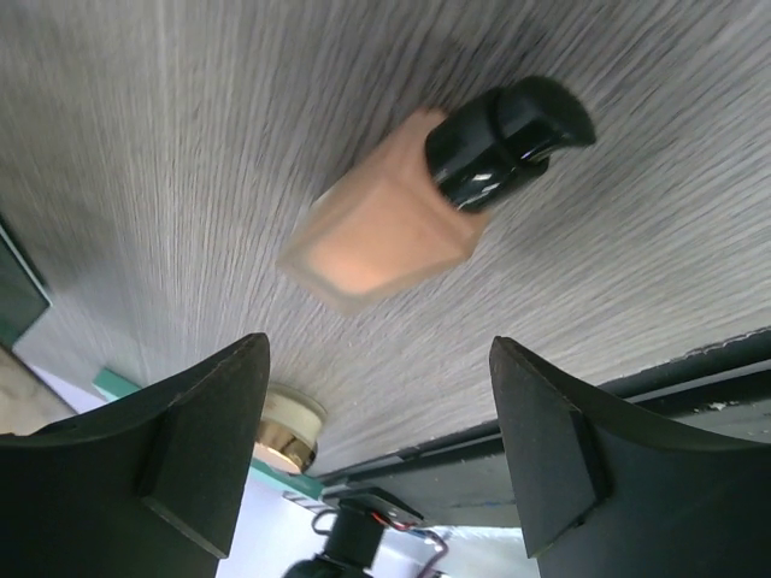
Can you tell which is nearer the fingertips, the tan foundation bottle or the gold-rimmed compact?
The tan foundation bottle.

